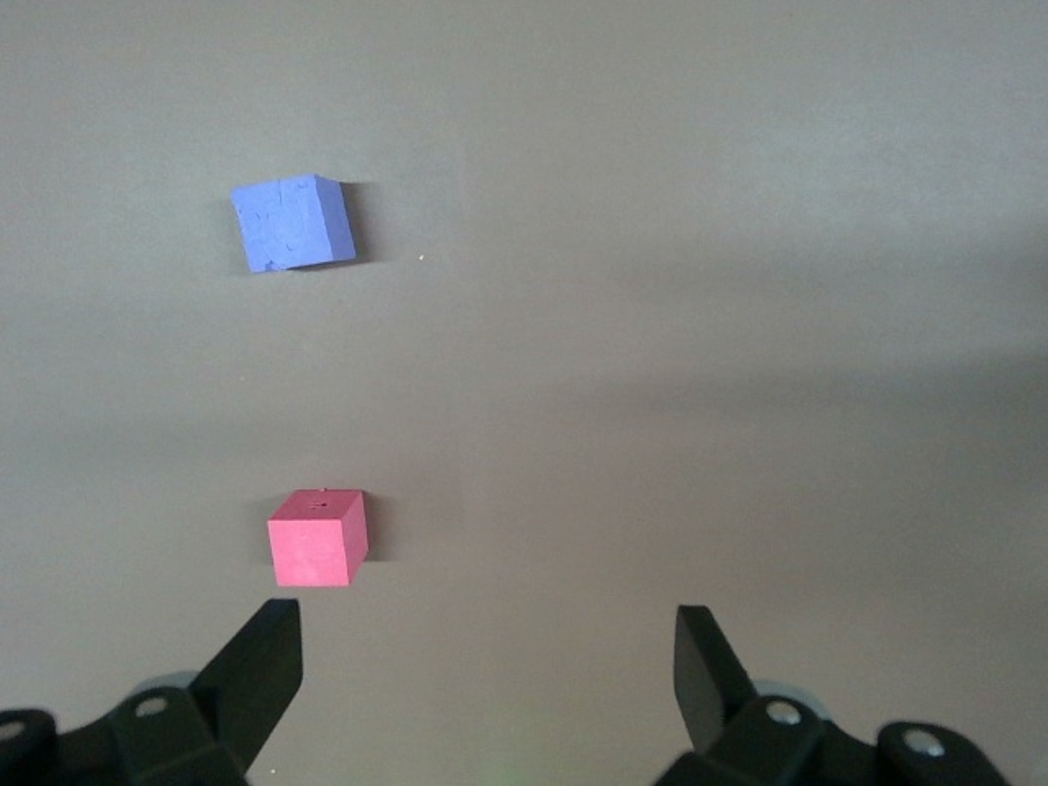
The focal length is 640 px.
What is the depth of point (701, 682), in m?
0.13
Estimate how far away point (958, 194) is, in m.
0.48
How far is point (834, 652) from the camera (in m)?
0.58
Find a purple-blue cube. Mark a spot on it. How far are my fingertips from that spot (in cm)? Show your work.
Where the fingertips would meet: pixel (489, 640), depth ≈ 16.4 cm
Purple-blue cube: pixel (292, 220), depth ≈ 44.2 cm
Forward = object depth - fingertip depth = 44.2 - 16.4 = 27.8 cm
Right of the fingertips ≈ -15.5 cm
Down from the fingertips ≈ -18.8 cm
Distance = √(forward² + right² + down²) = √(27.8² + (-15.5)² + (-18.8)²) = 37.0 cm
